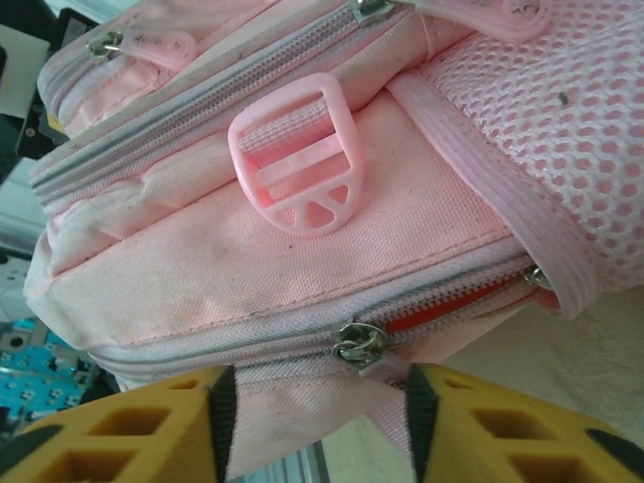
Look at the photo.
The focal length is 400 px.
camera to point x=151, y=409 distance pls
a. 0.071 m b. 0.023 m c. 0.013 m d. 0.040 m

a.

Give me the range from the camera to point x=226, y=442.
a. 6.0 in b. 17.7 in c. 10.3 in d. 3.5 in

d.

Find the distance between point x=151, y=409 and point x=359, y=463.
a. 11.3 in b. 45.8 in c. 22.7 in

a.

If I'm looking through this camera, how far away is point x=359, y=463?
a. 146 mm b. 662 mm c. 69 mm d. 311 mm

d.

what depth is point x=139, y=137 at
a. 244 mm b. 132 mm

b.

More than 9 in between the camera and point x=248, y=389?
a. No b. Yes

a.

